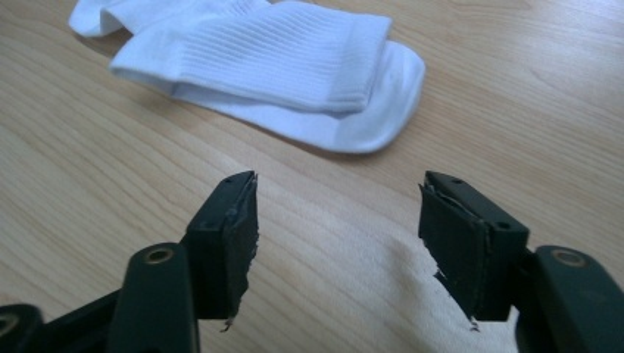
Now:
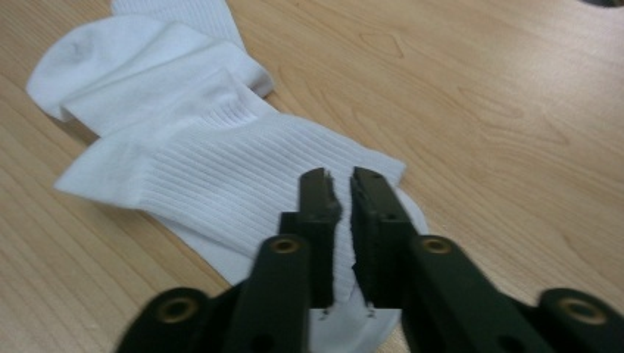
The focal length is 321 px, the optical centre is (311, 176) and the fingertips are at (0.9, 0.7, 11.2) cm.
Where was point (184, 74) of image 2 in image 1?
out of view
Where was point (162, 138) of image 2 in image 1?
[190, 25]
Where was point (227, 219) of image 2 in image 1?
[254, 78]
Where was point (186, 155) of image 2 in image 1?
[211, 34]
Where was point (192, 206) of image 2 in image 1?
[223, 74]
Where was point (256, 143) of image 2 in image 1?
[268, 19]
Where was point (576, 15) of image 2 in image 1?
out of view
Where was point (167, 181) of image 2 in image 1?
[199, 57]
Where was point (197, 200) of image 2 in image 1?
[227, 70]
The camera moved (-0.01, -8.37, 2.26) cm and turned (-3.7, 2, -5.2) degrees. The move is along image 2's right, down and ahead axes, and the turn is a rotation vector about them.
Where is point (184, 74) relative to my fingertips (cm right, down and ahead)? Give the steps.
Match in image 1: out of view, so can't triangulate
Estimated depth ≈ 16.2 cm
Right of the camera = (x - centre x) × depth / focal length = (184 - 311) × 16.2 / 321 = -6.4 cm
Down from the camera = (y - centre y) × depth / focal length = (74 - 176) × 16.2 / 321 = -5.1 cm
Offset = (right, down, depth) - fingertips = (-6.4, -5.1, 16.2) - (0.9, 0.7, 11.2) = (-7.3, -5.8, 5.0) cm
Between the fingers? no
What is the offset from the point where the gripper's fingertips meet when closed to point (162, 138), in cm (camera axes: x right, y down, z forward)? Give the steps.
Match in image 1: (190, 25)
Lens distortion: small
Corrected for the turn = (190, 25) rotated by (3.7, -2, 5.2) degrees = (188, -15)
Parallax in y = -15 - 138 = -153 px
Pixels from centre = -15 - 176 = -191 px
Depth = (focal length × move down - pixels from centre × move ahead) / parallax = (321 × (-8.37) - (-191) × 2.26) / (-153) = (-2686.77 - (-431.66)) / (-153) = -2255.11 / (-153) = 14.7 cm
Right of the camera = (x - centre x) × depth / focal length = (162 - 311) × 14.7 / 321 = -6.8 cm
Down from the camera = (y - centre y) × depth / focal length = (138 - 176) × 14.7 / 321 = -1.7 cm
Offset = (right, down, depth) - fingertips = (-6.8, -1.7, 14.7) - (0.9, 0.7, 11.2) = (-7.7, -2.4, 3.5) cm
Between the fingers? no
